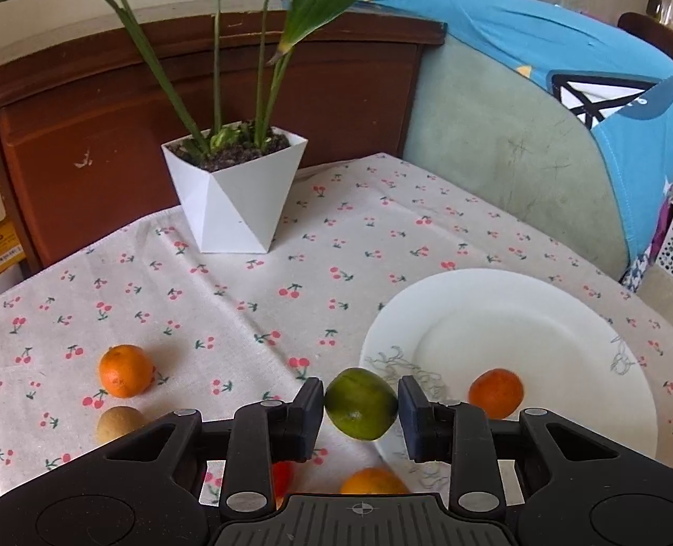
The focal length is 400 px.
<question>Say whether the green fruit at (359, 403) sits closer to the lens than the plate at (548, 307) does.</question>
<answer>yes</answer>
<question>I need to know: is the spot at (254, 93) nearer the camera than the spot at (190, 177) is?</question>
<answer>no</answer>
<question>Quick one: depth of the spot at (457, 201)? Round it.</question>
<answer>about 40 cm</answer>
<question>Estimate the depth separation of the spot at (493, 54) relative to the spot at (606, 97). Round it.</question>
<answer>about 8 cm</answer>
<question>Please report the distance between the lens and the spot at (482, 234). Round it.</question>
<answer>about 35 cm</answer>
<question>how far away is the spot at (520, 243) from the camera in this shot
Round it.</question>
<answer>about 35 cm</answer>
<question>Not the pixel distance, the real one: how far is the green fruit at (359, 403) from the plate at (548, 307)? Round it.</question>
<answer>about 20 cm</answer>
